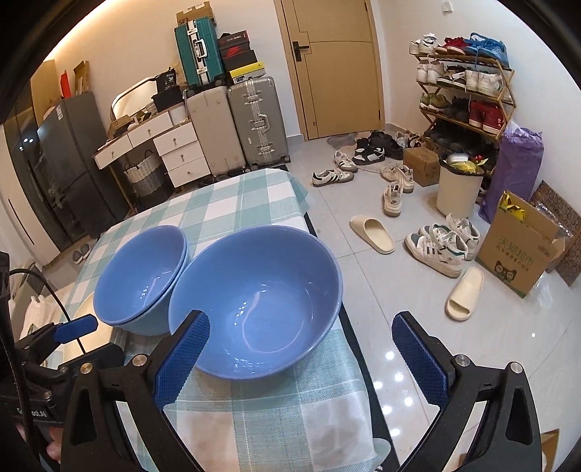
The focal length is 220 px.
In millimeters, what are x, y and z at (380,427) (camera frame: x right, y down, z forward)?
(247, 555, 490)

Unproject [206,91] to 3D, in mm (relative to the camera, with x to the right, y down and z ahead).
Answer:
(-764, -1273, 1341)

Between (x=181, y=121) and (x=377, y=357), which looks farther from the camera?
(x=181, y=121)

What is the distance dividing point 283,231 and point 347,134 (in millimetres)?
2556

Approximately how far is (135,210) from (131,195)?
0.598ft

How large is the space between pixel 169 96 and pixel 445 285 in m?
2.35

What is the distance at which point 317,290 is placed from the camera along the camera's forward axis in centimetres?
25.7

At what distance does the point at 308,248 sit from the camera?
0.875 feet

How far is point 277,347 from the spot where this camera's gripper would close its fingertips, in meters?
0.14

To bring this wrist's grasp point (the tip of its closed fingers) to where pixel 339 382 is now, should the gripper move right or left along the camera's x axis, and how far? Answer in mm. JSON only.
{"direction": "right", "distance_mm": 44}

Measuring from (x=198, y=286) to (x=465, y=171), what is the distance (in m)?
1.21

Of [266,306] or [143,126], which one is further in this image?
[143,126]

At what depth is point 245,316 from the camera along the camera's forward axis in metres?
0.28

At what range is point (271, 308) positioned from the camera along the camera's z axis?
284 mm

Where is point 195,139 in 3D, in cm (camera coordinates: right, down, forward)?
(-91.6, -94.5, 159.9)

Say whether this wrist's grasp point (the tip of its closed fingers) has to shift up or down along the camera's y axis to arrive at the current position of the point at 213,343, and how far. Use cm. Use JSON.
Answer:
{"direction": "down", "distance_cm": 7.3}

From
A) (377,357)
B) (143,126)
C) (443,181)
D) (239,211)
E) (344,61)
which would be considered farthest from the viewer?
(344,61)

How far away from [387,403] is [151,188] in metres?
2.40

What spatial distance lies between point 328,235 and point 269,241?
2.956 feet

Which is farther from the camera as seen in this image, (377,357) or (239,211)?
(377,357)

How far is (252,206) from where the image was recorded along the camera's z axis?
0.52 m

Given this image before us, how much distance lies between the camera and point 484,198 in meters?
1.06

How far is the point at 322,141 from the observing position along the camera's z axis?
7.541 feet

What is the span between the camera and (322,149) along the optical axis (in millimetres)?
2100

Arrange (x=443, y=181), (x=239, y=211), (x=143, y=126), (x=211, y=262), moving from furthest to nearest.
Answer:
(x=143, y=126)
(x=443, y=181)
(x=239, y=211)
(x=211, y=262)

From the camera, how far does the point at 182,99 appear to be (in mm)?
1387

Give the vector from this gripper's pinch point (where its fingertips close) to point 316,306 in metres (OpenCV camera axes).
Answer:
(0.017, 0.032, 0.124)
